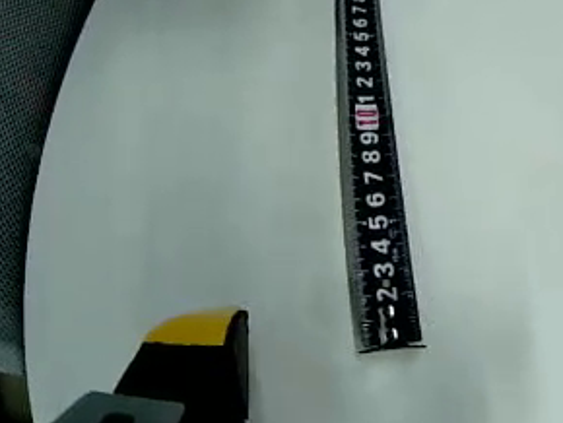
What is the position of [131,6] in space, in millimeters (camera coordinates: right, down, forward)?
(-123, -141, 269)

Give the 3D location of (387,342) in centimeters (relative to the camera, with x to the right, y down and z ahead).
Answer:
(3.7, 5.1, 14.8)

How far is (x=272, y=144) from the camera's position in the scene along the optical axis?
202mm

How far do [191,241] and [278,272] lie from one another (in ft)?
0.153

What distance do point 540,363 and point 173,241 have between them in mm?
175

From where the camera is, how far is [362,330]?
0.155 meters

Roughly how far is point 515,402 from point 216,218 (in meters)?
0.156

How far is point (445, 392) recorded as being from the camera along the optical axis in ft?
0.493

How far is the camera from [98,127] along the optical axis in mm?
239

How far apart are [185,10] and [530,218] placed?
0.794 ft

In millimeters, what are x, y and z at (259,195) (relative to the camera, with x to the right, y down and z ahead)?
(-11, -7, 196)

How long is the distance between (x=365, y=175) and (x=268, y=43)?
0.104 m

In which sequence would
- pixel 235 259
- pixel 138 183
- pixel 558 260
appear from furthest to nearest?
1. pixel 138 183
2. pixel 235 259
3. pixel 558 260

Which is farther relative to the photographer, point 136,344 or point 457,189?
point 136,344

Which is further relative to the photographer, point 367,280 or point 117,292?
point 117,292

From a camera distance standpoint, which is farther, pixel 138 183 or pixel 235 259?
pixel 138 183

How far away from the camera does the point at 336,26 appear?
0.210m

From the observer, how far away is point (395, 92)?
7.55 inches

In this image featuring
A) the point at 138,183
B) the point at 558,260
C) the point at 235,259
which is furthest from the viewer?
the point at 138,183

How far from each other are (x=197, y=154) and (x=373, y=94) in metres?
0.096

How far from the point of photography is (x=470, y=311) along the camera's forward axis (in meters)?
0.156

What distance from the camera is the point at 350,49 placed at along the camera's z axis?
0.193 metres

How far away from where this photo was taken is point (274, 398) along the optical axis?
169 mm
